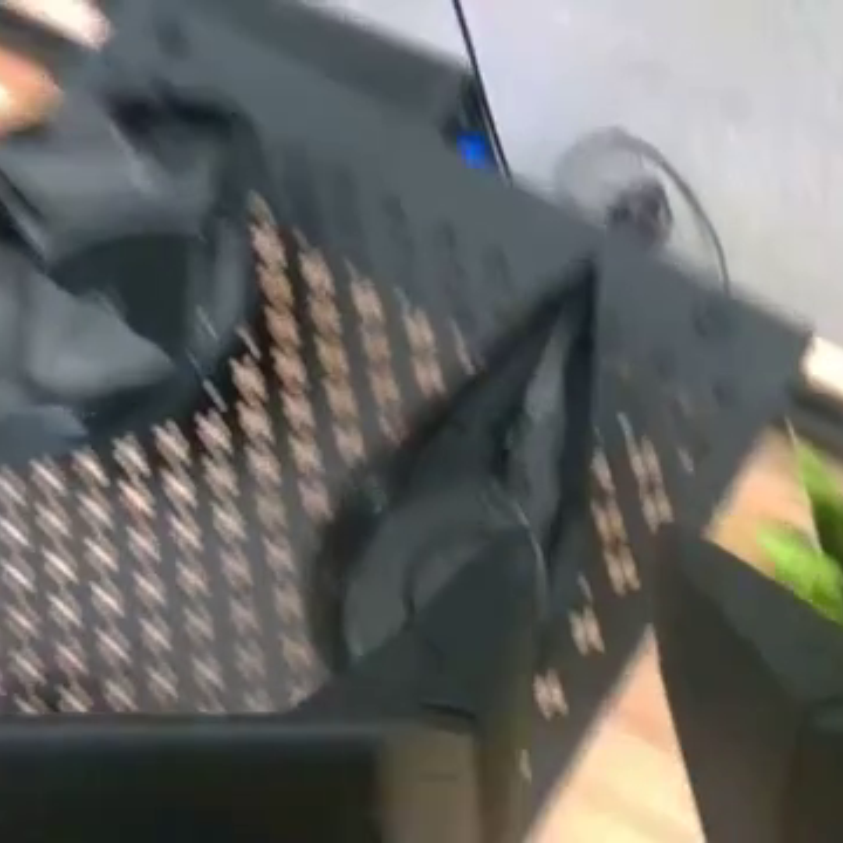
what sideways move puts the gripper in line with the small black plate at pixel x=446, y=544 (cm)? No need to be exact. About 3 centimeters to the left, I think.
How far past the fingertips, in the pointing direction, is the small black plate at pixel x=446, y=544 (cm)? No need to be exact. Around 5 centimeters forward.
